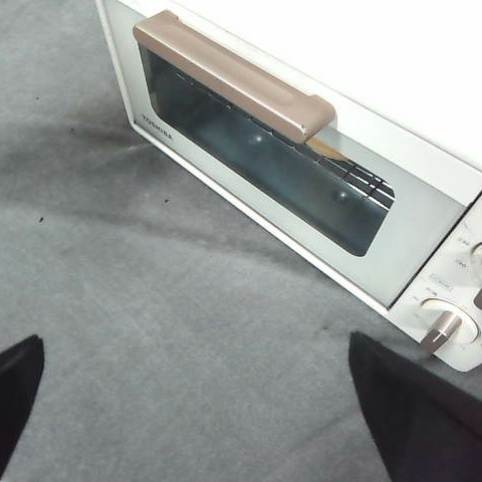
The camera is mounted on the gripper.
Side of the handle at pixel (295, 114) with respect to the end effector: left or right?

It's right for the handle at pixel (295, 114).

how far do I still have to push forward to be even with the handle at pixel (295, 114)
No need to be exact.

6in ahead.

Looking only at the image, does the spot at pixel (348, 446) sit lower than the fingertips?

Yes.

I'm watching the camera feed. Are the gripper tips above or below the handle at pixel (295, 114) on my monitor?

The gripper tips appear below the handle at pixel (295, 114) in the photo.

